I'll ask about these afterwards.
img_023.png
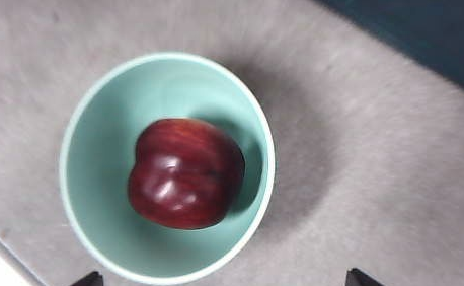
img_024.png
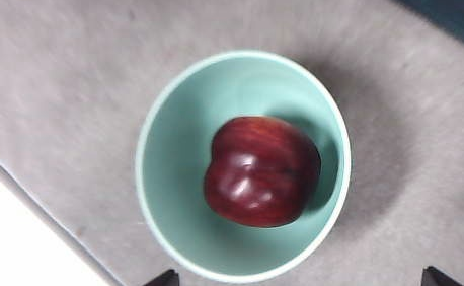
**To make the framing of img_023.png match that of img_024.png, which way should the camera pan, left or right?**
Left

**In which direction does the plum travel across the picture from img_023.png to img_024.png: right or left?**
Right

